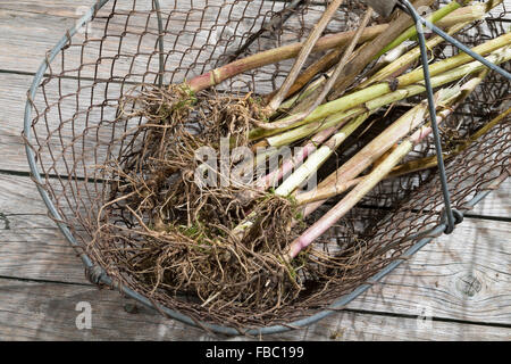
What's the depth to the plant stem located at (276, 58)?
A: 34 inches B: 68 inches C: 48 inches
A
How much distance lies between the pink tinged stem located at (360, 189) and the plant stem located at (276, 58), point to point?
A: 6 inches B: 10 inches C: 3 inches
A
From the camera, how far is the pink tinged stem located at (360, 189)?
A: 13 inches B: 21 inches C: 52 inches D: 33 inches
D
